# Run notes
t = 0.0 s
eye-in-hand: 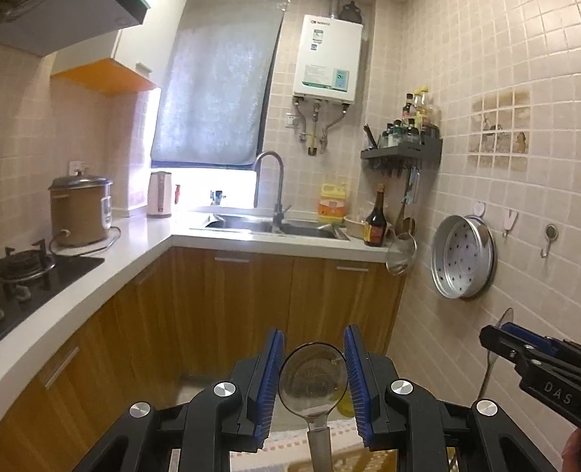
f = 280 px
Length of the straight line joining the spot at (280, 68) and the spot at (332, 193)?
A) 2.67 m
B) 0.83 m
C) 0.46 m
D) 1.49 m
B)
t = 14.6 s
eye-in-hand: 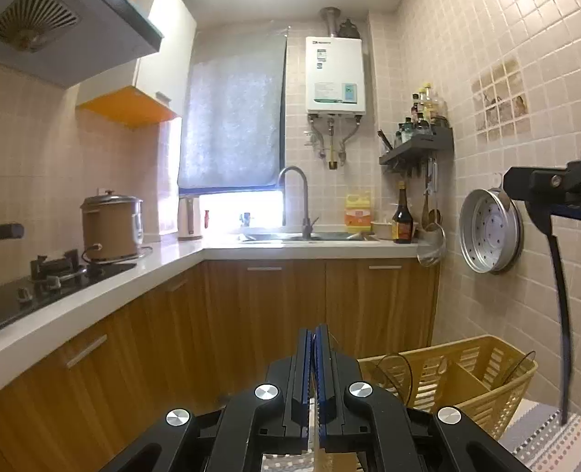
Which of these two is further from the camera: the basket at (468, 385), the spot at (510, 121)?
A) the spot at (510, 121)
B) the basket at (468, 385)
A)
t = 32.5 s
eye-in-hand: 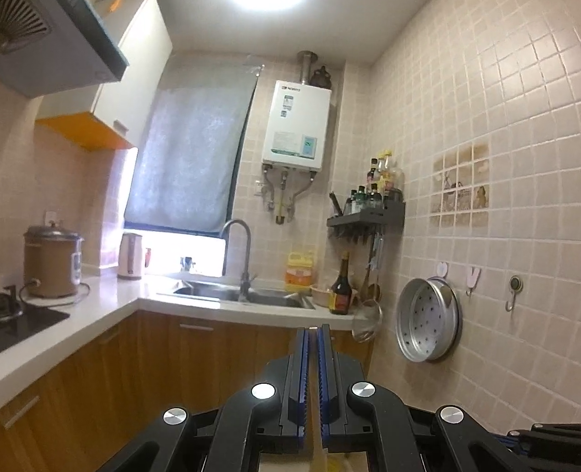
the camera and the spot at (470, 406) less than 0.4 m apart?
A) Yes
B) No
B)
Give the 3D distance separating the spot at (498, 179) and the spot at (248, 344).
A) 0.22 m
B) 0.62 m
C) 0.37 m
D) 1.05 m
D)
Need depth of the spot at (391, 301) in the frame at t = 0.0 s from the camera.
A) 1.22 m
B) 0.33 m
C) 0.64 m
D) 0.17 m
A)
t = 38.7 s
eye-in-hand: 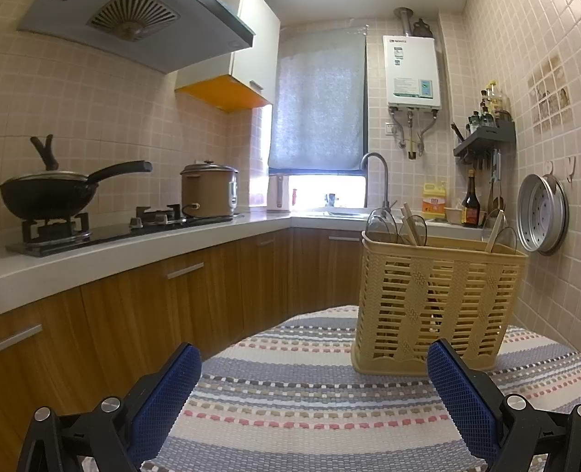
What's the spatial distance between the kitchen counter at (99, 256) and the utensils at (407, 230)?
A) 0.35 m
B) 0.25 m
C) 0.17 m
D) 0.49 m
D)
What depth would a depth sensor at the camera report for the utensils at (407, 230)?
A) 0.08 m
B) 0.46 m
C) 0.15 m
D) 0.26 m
D)
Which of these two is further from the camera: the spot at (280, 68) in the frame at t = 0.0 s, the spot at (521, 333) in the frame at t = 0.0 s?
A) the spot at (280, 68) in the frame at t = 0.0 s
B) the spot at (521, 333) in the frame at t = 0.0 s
A)
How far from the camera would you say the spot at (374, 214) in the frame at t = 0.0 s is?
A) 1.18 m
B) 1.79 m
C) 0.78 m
A)
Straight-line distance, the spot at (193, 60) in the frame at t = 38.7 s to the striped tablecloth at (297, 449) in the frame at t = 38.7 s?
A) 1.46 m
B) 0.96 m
A)
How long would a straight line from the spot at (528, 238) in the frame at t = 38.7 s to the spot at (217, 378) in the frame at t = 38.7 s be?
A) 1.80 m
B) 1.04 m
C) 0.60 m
B)
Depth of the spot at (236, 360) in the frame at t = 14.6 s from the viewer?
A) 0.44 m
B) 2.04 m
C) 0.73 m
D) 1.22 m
D)
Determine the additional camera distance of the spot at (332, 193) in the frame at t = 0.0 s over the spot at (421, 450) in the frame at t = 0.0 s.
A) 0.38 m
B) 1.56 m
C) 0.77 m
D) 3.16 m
B)
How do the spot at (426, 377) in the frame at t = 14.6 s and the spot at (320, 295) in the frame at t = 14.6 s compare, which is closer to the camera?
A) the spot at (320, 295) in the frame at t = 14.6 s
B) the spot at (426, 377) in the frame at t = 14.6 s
B)
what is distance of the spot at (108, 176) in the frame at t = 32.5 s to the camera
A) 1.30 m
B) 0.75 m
A)
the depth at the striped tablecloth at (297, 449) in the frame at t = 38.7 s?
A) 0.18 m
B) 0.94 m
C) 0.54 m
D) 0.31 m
A)
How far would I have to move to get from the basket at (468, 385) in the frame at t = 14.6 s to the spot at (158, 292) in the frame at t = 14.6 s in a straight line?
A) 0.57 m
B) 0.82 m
B)
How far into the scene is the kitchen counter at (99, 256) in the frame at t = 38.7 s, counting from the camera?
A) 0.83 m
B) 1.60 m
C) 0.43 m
C)
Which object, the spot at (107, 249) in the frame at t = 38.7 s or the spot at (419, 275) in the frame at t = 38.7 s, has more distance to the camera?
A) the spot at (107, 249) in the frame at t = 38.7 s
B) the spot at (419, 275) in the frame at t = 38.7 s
A)
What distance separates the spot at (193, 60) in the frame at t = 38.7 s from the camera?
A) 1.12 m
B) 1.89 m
A)
